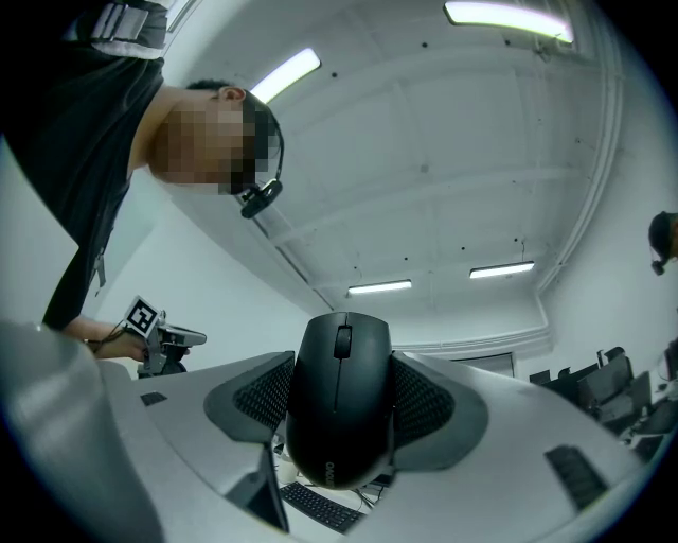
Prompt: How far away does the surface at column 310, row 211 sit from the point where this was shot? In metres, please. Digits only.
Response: 2.629

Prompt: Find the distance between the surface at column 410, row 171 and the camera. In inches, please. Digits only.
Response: 72.4

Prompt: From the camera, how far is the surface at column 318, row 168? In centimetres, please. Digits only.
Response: 203.6

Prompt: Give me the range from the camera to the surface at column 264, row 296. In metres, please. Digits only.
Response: 2.709

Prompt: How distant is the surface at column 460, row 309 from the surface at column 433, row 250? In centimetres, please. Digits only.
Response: 161.7

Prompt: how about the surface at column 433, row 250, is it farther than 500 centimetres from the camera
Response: no

